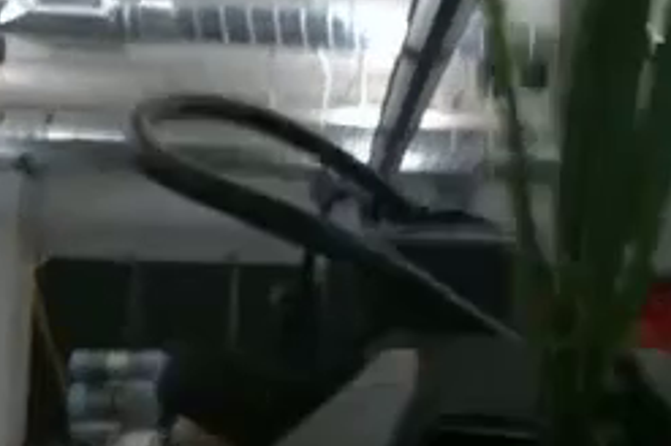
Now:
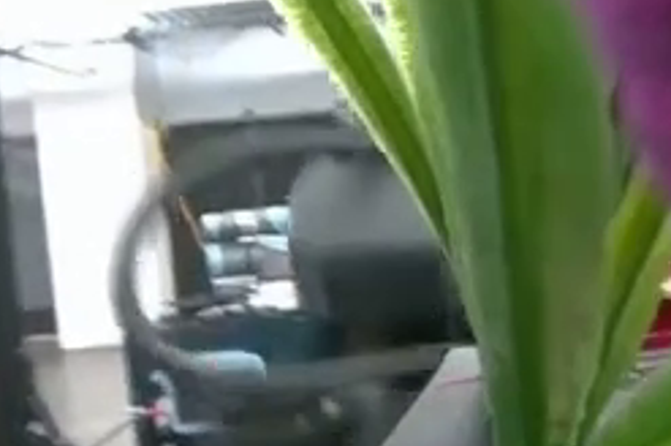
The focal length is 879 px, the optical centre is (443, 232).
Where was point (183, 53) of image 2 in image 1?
[73, 189]
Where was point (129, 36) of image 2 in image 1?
[19, 164]
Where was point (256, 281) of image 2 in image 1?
[119, 429]
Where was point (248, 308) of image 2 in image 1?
out of view
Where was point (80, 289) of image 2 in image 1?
out of view
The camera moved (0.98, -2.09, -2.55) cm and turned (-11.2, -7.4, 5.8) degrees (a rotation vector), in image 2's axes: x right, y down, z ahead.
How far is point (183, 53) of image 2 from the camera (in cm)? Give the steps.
Match in image 1: (73, 189)
Lens distortion: small
Corrected for the turn = (73, 189) rotated by (11.2, 7.4, -5.8) degrees = (182, 51)
Shift in y = 51 - 53 = -2 px, too small to triangulate
Depth by eye ≈ 485.2 cm
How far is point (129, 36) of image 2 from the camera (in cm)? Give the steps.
Match in image 1: (19, 164)
Lens distortion: small
Corrected for the turn = (19, 164) rotated by (11.2, 7.4, -5.8) degrees = (128, 32)
Shift in y = 32 - 36 = -4 px, too small to triangulate
Depth by eye ≈ 483.4 cm
